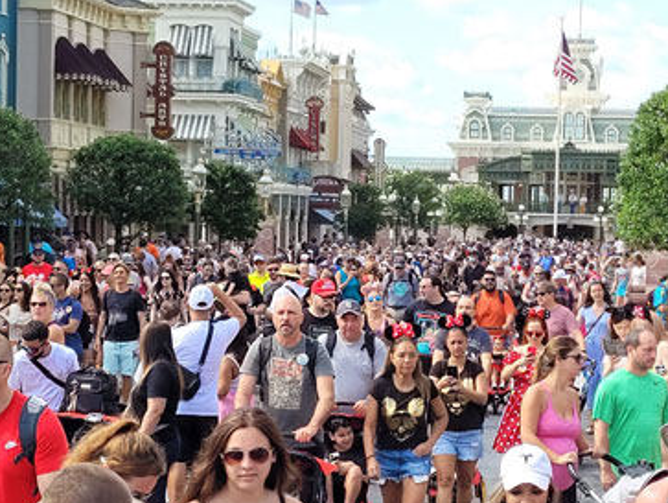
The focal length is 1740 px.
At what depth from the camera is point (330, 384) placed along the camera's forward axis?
35.6 feet

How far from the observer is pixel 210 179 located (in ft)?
217

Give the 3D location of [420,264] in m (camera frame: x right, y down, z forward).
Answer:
(2.16, 0.32, 43.47)

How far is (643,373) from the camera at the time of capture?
1054 centimetres

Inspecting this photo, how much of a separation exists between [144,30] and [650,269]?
917 inches

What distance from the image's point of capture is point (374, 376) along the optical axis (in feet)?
38.8

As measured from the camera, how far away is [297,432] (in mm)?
10781

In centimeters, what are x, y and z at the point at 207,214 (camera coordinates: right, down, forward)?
(-483, -140, 6651)

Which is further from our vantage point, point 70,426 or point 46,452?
point 70,426

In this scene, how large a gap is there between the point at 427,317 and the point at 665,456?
7.58 meters

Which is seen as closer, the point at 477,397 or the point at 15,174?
the point at 477,397

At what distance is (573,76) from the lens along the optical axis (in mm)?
68723

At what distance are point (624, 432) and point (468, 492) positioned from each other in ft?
8.17

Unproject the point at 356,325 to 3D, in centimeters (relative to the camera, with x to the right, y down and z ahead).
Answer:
(15, 50, 1172)

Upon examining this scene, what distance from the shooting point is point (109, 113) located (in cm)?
6417

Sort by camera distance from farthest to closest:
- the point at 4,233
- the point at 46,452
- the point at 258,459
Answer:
the point at 4,233, the point at 46,452, the point at 258,459

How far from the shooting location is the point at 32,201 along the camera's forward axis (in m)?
38.6

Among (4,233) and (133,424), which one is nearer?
(133,424)

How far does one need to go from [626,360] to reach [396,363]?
4.76 ft

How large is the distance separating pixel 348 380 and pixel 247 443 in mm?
5761

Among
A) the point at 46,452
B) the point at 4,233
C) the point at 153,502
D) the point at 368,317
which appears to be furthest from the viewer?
the point at 4,233

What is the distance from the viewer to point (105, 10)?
62.2 meters

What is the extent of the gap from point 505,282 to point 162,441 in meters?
21.7
